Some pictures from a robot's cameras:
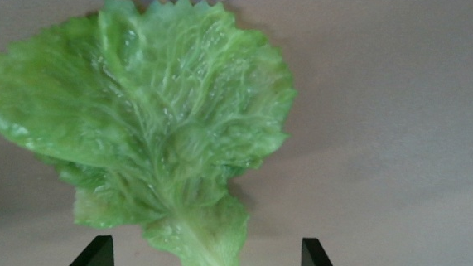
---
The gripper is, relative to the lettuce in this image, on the right.
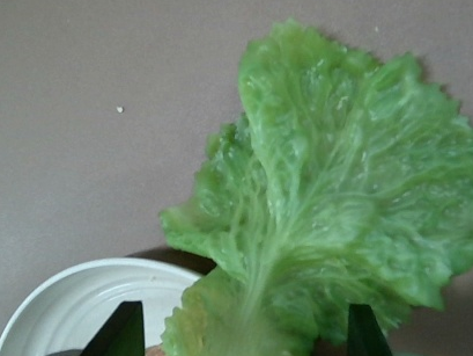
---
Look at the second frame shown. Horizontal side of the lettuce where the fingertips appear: left
